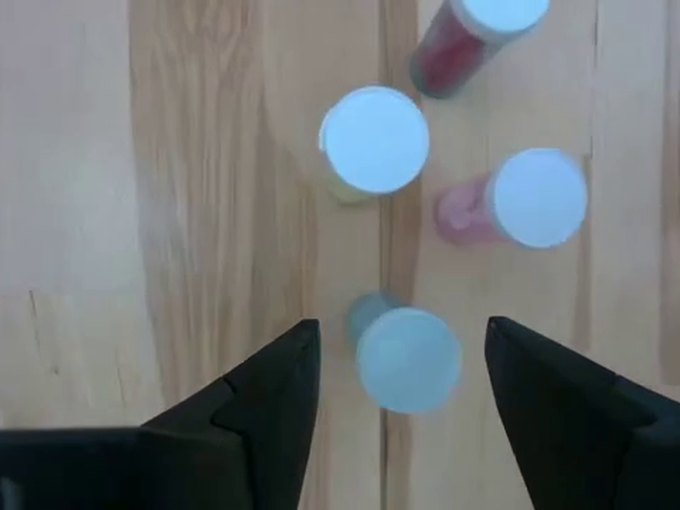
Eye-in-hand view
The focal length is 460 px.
how far should the hand go to the side and up or down to be in front of the pale yellow bottle @ x=374, y=129 -> Move the gripper 0.7 centimetres to the left and 4.7 centimetres up.
